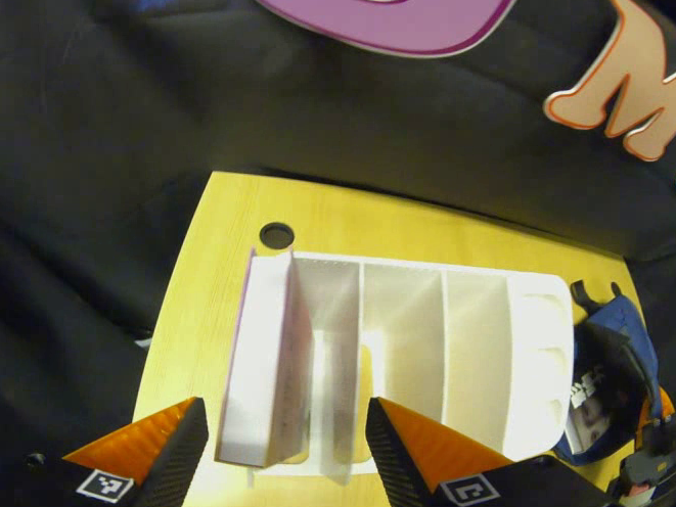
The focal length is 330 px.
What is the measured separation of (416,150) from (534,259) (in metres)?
0.396

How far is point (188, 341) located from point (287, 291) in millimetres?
248

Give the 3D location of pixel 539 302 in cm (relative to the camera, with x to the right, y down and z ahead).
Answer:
(23.4, 5.7, 32.2)

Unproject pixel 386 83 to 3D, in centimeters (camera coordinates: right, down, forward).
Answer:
(5.7, -20.6, 30.6)

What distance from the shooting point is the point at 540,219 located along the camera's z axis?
0.535m

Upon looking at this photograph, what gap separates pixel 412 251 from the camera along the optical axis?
524 millimetres

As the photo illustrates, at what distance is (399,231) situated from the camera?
539mm

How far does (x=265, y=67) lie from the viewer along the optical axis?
28.8cm

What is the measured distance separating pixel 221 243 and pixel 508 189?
45.5 cm

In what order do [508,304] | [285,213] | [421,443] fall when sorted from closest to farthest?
[421,443], [508,304], [285,213]

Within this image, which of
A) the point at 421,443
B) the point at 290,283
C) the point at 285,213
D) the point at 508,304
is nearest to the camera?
the point at 421,443

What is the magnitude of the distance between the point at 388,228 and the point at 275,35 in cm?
37.3

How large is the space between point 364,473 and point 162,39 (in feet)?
2.072

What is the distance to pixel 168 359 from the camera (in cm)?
36.0

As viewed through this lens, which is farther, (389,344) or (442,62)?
(389,344)

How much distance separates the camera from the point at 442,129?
36.1cm

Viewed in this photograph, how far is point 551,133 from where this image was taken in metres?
0.332

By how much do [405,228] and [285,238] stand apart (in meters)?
0.203

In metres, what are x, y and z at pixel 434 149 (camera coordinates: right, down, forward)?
(0.129, -0.154, 0.398)

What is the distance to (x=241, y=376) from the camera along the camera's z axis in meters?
0.171

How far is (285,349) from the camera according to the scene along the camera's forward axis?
0.671 ft

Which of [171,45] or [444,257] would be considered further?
[444,257]

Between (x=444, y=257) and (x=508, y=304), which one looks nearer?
(x=508, y=304)
